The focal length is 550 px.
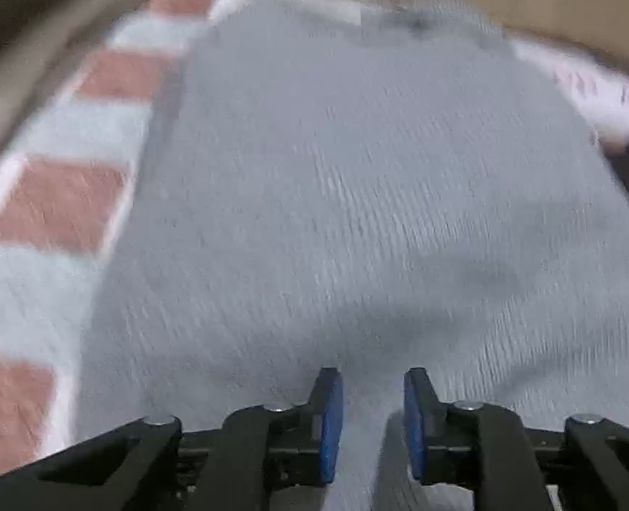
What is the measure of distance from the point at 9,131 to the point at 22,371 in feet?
0.578

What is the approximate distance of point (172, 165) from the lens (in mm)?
238

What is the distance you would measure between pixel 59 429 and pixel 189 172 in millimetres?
124

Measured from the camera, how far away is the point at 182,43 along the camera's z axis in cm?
41.1

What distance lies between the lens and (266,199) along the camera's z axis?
0.224 metres

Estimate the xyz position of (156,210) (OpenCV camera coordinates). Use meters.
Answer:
(-0.066, -0.019, 0.222)

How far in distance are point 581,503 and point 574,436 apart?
13mm

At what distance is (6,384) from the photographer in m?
0.213

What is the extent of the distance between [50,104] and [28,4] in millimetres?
76

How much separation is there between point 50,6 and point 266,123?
0.191 m

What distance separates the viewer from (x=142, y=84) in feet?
1.198

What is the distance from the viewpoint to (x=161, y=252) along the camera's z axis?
0.206 metres

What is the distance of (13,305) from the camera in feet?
0.787

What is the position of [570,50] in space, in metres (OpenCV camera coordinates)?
(0.296, -0.245, 0.566)

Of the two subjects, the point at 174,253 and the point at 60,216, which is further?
the point at 60,216

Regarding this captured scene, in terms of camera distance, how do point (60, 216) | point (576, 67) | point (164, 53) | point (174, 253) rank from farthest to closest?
point (576, 67), point (164, 53), point (60, 216), point (174, 253)

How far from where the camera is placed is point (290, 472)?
0.097 metres

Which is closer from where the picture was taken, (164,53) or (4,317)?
(4,317)

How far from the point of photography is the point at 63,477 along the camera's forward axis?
76 mm

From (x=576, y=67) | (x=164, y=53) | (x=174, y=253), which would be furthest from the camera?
(x=576, y=67)

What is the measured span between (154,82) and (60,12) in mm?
88

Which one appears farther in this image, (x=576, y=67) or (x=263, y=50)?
(x=576, y=67)

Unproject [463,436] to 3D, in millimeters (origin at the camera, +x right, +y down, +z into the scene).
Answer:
(29, 36, 102)
